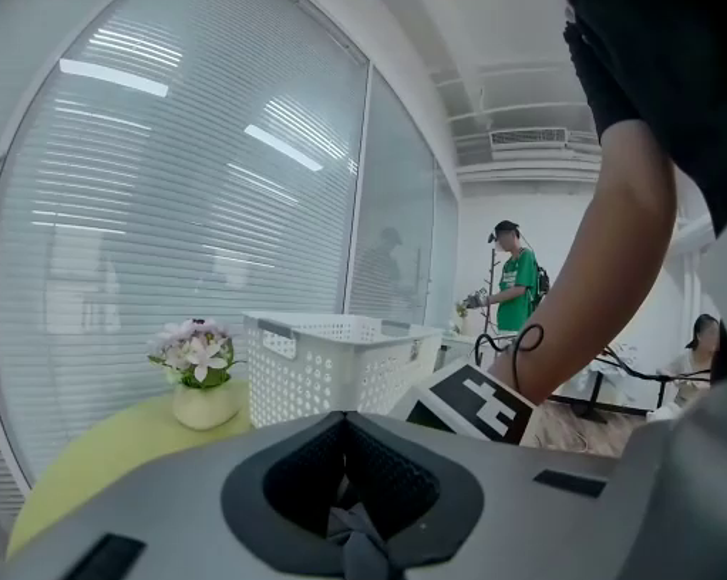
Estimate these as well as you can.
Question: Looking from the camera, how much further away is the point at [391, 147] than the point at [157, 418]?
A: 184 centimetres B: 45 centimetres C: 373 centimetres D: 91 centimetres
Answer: D

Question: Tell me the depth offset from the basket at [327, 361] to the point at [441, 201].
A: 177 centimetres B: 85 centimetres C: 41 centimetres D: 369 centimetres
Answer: A

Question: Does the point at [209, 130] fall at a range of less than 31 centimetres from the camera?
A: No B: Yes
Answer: A

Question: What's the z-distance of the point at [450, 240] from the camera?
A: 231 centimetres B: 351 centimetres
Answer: A

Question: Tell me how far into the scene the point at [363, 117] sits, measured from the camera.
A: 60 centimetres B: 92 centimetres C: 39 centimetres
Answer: B

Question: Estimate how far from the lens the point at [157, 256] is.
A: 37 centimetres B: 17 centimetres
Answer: A

